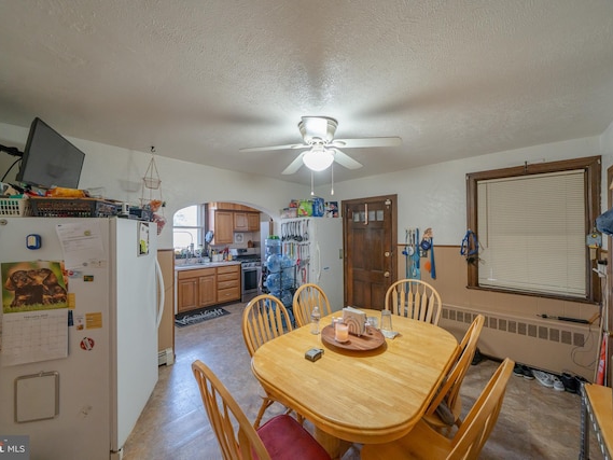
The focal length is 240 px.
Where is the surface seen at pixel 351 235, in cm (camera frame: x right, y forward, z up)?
(78, 425, -9)

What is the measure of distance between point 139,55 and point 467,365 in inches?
95.7

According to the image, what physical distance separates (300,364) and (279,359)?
13 cm

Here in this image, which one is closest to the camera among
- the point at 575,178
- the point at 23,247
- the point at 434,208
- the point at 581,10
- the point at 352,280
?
the point at 581,10

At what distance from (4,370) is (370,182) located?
13.6ft

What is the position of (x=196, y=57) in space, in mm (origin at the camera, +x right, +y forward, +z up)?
(-580, 1241, 905)

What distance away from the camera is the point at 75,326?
1.39 meters

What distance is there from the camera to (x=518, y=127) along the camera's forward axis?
2.18 meters

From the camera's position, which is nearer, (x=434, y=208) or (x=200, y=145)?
(x=200, y=145)

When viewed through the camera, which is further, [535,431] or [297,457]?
[535,431]

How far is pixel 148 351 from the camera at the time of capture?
1.92 m

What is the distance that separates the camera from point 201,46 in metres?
1.17

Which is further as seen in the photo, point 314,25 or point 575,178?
point 575,178

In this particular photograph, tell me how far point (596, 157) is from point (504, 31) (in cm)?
221

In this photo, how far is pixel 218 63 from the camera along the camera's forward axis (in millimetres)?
1283

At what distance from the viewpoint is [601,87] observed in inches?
61.9

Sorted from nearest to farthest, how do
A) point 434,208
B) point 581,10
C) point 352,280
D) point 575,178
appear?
point 581,10 < point 575,178 < point 434,208 < point 352,280

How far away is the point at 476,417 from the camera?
79cm

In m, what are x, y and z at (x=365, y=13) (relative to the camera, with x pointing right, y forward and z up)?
(0.24, 1.01, 0.91)

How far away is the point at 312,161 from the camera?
6.05 ft

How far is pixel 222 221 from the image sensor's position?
208 inches

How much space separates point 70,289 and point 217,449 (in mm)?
1406

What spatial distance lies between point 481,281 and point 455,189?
3.91 ft
